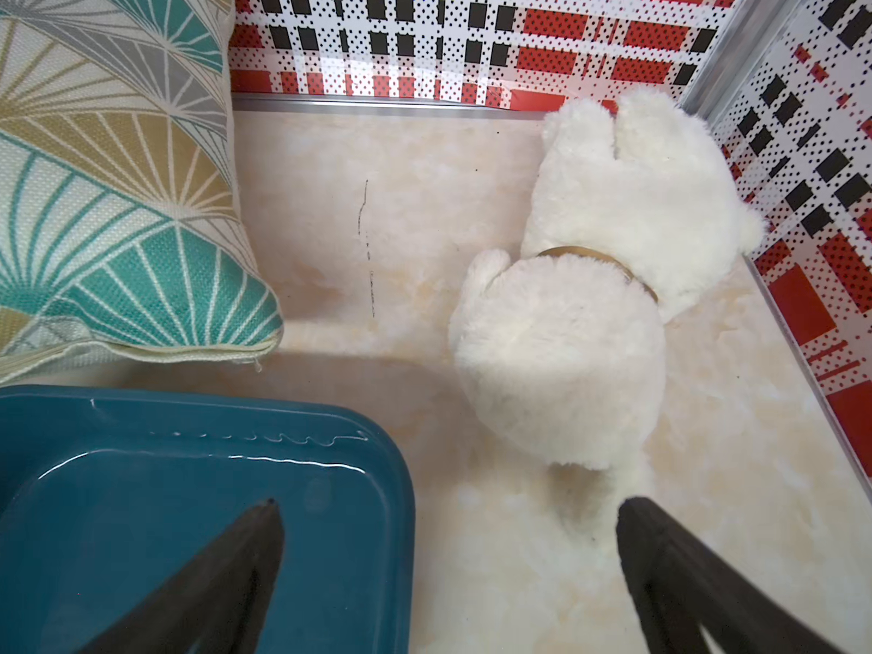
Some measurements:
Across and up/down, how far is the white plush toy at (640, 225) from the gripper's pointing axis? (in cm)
Right 11.3 cm, up 3.9 cm.
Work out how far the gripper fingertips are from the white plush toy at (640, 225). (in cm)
Approx. 19.5 cm.
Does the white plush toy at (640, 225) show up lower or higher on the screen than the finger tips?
Higher.
